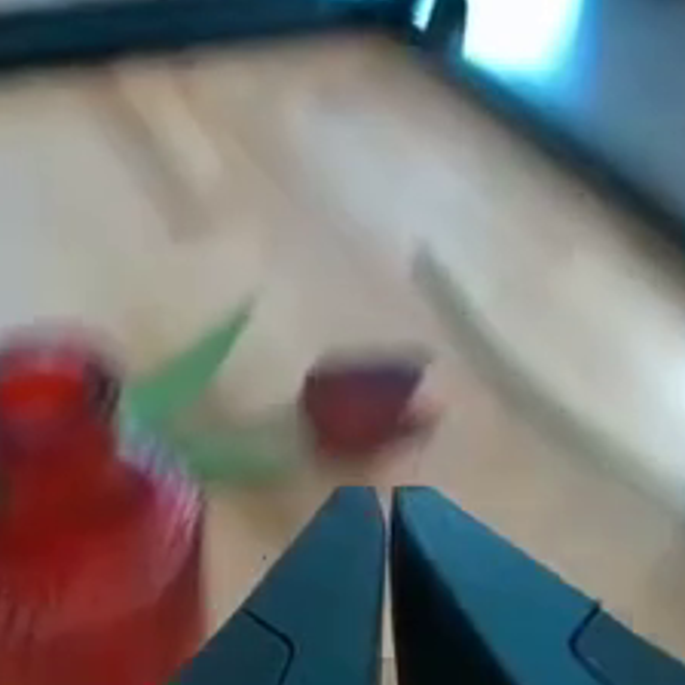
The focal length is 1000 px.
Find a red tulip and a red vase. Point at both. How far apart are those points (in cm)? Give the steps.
Red tulip: pixel (359, 389), depth ≈ 33.1 cm
Red vase: pixel (65, 518), depth ≈ 18.8 cm
Gap across the image ≈ 6.6 cm
Depth gap = 33.1 − 18.8 = 14.3 cm
Distance = √(gap across the image² + depth gap²) = √(6.6² + 14.3²) = 15.7 cm
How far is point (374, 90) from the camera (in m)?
0.596
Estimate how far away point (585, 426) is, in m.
0.369
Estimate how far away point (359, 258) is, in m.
0.451
